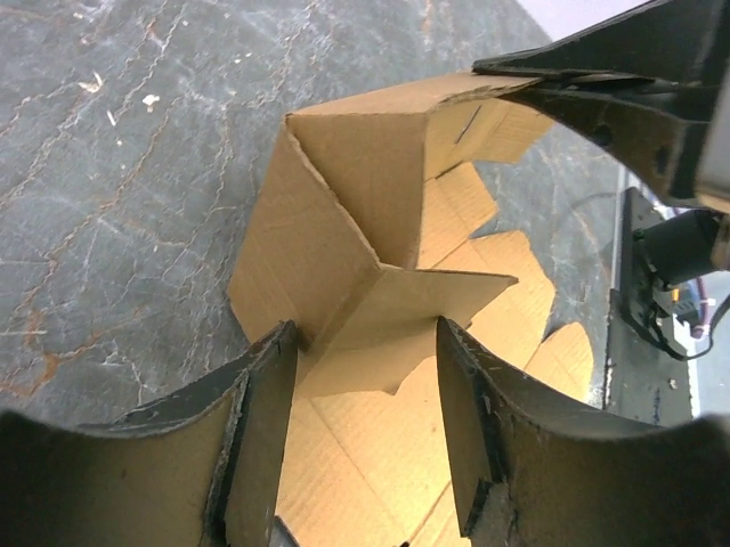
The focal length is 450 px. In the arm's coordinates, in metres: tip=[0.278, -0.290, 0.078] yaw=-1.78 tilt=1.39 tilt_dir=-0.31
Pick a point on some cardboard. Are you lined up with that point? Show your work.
Cardboard: pixel (373, 193)
Spot straight below the gripper: (365, 332)
Error right in the image ≈ -0.022 m
Error up in the image ≈ 0.020 m
Image right, in the arm's axes = (cos(yaw), sin(yaw)) = (cos(-1.78), sin(-1.78)) = (-0.208, -0.978)
Image up, in the arm's axes = (-sin(yaw), cos(yaw)) = (0.978, -0.208)
Move = error right · image right + error up · image up = -0.022 · (-0.208, -0.978) + 0.020 · (0.978, -0.208) = (0.024, 0.017) m
Target = tip + move = (0.278, -0.290) + (0.024, 0.017) = (0.302, -0.273) m
Distance to move = √(0.024² + 0.017²) = 0.029 m
Lined up (within 0.02 m)? 0.029 ≥ 0.02, so no
